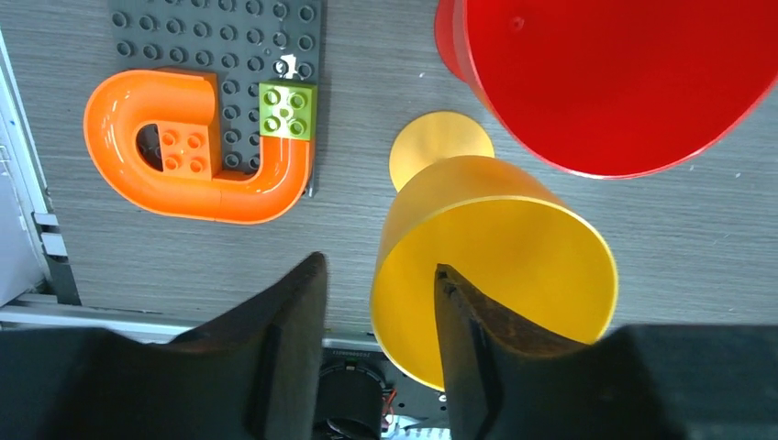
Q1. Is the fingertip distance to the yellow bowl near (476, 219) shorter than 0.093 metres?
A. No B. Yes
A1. B.

